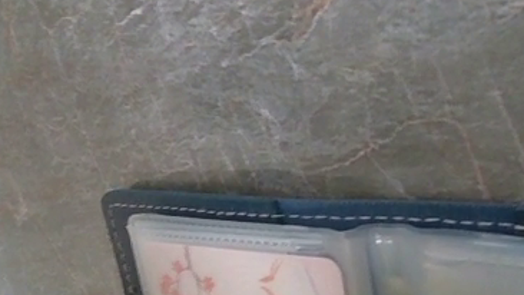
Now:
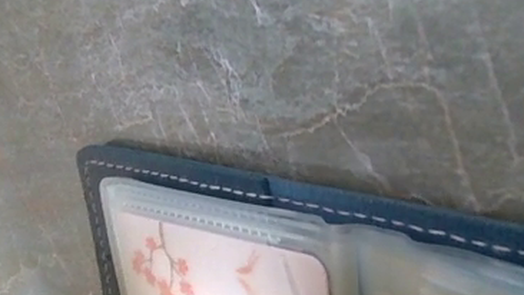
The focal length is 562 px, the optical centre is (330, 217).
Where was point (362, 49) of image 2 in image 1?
[391, 94]
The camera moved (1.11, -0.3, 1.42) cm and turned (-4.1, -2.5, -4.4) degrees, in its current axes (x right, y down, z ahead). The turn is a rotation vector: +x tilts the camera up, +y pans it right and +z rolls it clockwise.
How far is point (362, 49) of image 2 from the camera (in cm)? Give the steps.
Match in image 1: (391, 94)
Lens distortion: small
Without the rotation = (391, 94) rotated by (4.1, 2.5, 4.4) degrees = (428, 56)
Parallax in x = 428 − 362 = 66 px
Pixels from centre = 428 − 330 = 98 px
Depth = (focal length × move right − pixels from centre × move ahead) / parallax = (562 × 1.11 − 98 × 1.42) / 66 = (623.82 − 139.16) / 66 = 484.66 / 66 = 7.3 cm
